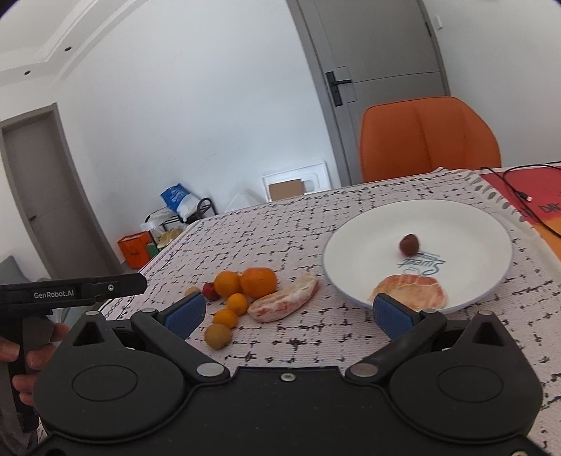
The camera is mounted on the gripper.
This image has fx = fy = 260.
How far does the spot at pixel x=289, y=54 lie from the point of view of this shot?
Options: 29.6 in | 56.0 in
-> 56.0 in
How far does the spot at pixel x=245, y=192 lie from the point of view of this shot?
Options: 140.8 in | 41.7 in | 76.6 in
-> 76.6 in
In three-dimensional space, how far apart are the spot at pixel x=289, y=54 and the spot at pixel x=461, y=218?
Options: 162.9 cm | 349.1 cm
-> 162.9 cm
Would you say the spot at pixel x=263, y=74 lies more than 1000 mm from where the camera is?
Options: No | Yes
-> Yes
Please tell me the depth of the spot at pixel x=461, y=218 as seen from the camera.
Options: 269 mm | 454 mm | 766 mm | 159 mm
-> 269 mm
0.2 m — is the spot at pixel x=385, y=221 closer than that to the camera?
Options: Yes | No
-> No
